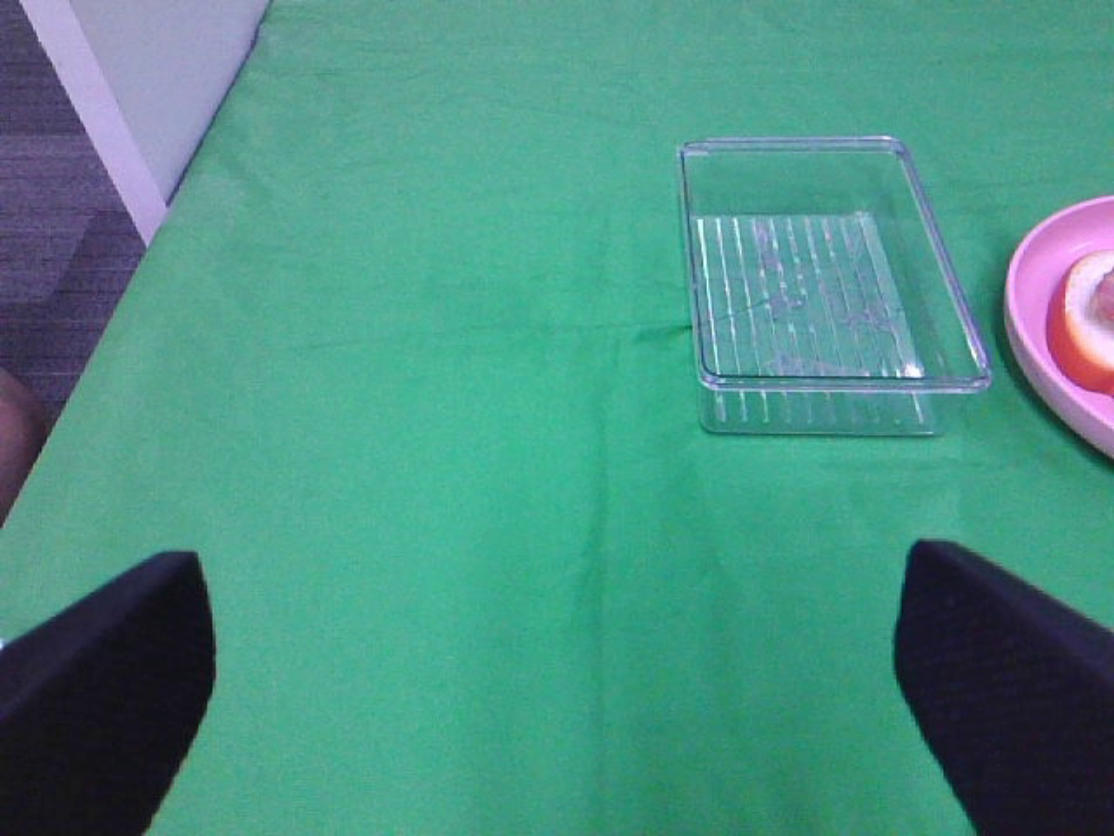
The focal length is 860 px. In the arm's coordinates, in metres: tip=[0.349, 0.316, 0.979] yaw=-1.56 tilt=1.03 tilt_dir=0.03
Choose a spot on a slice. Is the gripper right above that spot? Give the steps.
Slice: at (1081, 312)
Where the gripper would land: below the picture
Offset right in the picture ~ 0.275 m
Offset up in the picture ~ 0.258 m
Picture right, in the arm's axes = (cos(yaw), sin(yaw)) = (cos(-1.56), sin(-1.56)) = (0.011, -1.000)
Picture up, in the arm's axes = (-sin(yaw), cos(yaw)) = (1.000, 0.011)
Move = offset right * picture right + offset up * picture up = 0.275 * (0.011, -1.000) + 0.258 * (1.000, 0.011) = (0.261, -0.272) m
Target = tip + move = (0.349, 0.316) + (0.261, -0.272) = (0.610, 0.044) m
Distance to move = sqrt(0.261**2 + (-0.272)**2) = 0.377 m
Lined up (within 0.02 m)? 0.377 >= 0.02, so no
